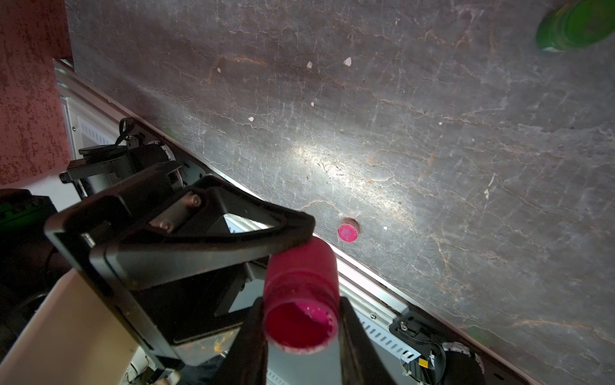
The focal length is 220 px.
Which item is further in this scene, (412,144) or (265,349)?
(412,144)

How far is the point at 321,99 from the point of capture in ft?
0.933

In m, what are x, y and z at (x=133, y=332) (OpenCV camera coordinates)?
(-0.087, 0.069, 0.110)

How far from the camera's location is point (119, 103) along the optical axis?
42.9 centimetres

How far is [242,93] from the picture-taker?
0.321m

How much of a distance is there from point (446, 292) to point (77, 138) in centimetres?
82.7

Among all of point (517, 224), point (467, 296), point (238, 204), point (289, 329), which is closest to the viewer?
point (289, 329)

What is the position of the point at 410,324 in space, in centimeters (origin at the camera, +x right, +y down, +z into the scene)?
(17.8, 21.1, 35.9)

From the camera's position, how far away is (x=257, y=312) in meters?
0.084

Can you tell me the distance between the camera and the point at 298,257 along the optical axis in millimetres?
89

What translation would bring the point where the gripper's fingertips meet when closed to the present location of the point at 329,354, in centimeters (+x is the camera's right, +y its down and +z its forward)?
(5.7, 29.0, 38.2)

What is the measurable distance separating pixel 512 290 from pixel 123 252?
1.364ft

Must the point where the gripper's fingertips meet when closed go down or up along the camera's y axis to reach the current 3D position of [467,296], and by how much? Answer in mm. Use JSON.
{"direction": "down", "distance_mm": 96}

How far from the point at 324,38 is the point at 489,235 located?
30.4 centimetres

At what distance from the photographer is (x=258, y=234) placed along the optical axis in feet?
0.311

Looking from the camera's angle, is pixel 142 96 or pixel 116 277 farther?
pixel 142 96

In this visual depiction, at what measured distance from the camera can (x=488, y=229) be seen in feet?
0.883

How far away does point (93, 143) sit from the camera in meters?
0.509

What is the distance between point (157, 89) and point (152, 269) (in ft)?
1.312

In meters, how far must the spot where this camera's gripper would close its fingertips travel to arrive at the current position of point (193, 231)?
0.065

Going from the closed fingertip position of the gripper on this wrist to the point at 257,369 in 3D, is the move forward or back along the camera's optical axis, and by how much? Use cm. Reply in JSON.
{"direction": "back", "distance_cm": 1.8}

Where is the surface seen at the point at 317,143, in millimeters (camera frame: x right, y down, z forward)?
(20, -60, 309)

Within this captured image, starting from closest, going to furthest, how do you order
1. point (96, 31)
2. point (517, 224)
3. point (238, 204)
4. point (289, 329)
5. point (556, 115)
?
1. point (289, 329)
2. point (238, 204)
3. point (556, 115)
4. point (517, 224)
5. point (96, 31)

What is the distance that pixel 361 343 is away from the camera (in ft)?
0.228

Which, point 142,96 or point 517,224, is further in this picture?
point 142,96

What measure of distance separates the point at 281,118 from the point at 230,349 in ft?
0.934

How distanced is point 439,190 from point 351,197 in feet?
0.367
